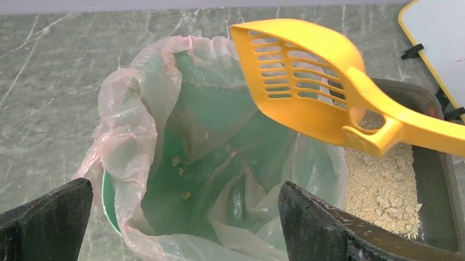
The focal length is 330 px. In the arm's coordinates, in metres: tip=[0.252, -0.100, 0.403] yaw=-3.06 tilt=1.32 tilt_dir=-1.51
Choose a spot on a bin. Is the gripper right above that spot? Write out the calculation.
Bin: pixel (179, 168)
Spot straight below the gripper: (174, 236)
Offset right in the picture ≈ 0.009 m
Offset up in the picture ≈ 0.139 m
Picture right, in the arm's axes = (cos(yaw), sin(yaw)) = (cos(-3.06), sin(-3.06)) = (-0.997, -0.082)
Picture up, in the arm's axes = (-sin(yaw), cos(yaw)) = (0.082, -0.997)
Move = offset right × picture right + offset up × picture up = 0.009 × (-0.997, -0.082) + 0.139 × (0.082, -0.997) = (0.002, -0.139) m
New position = tip + move = (0.252, -0.100) + (0.002, -0.139) = (0.254, -0.239) m
Distance to move = √(0.002² + (-0.139)²) = 0.139 m
Lined up (within 0.02 m)? 0.139 ≥ 0.02, so no
